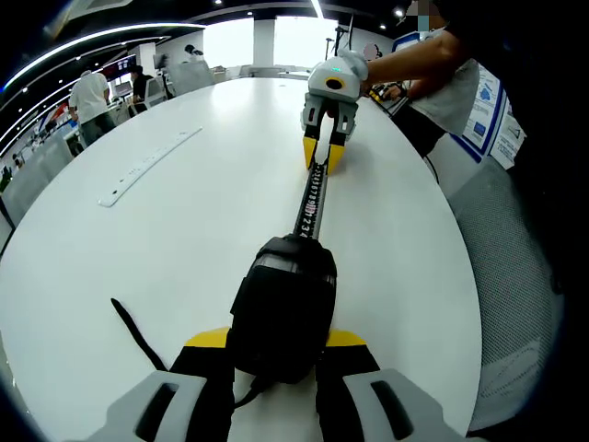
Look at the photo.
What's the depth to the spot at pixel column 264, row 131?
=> 39.2 centimeters.
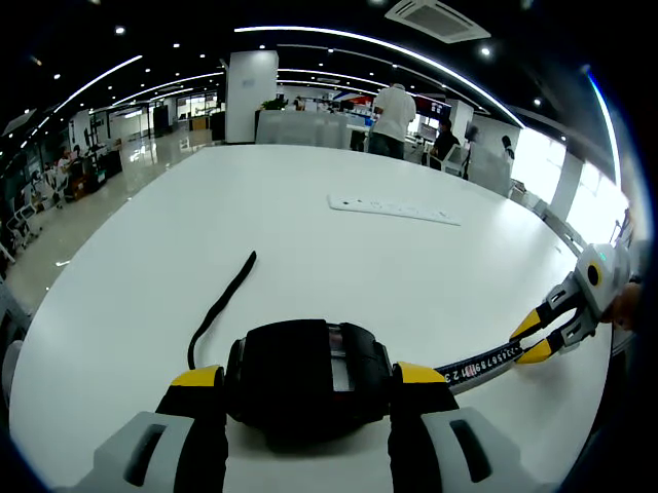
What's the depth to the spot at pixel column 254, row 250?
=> 25.7 centimeters.
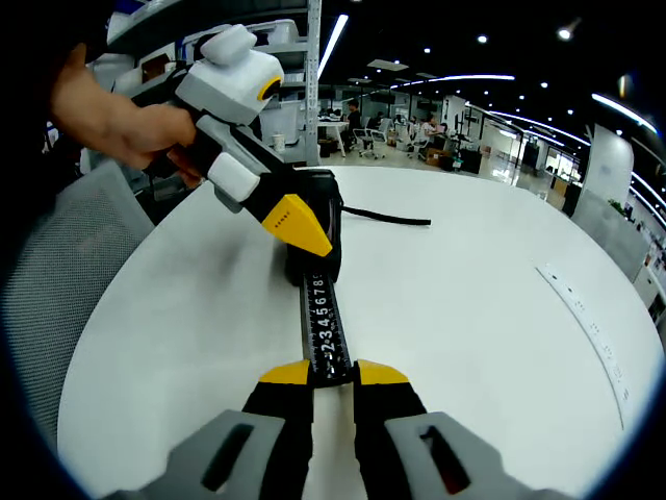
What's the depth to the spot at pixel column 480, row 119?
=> 407.0 centimeters.
